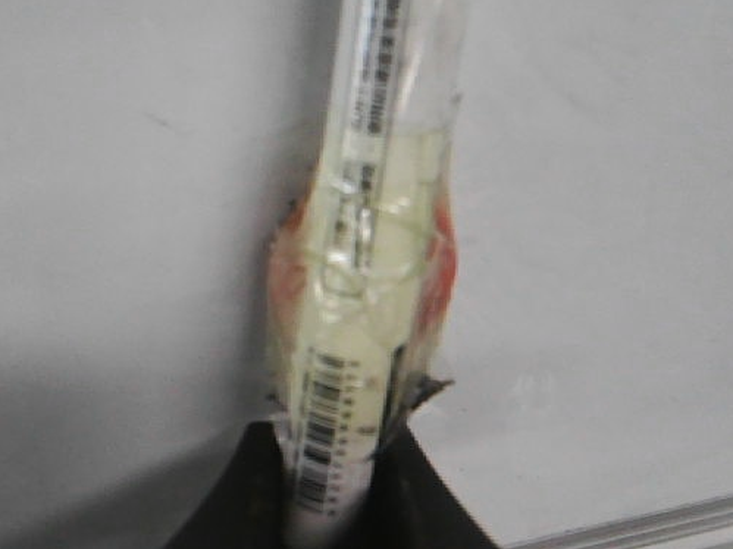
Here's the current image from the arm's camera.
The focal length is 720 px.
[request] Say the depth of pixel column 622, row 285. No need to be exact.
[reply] 14 cm
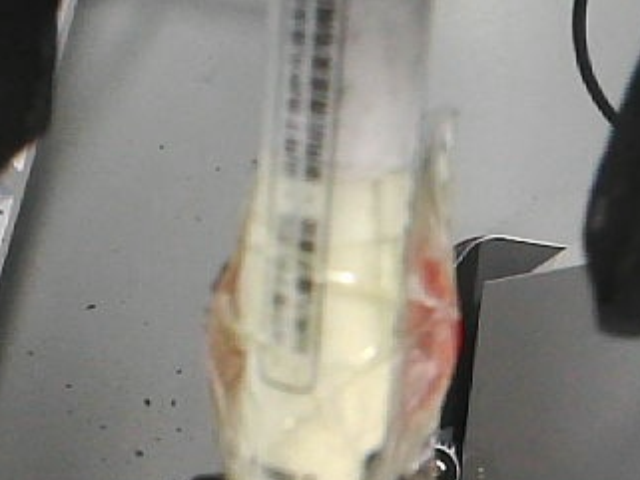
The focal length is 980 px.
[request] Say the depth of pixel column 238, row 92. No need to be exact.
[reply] 120 cm
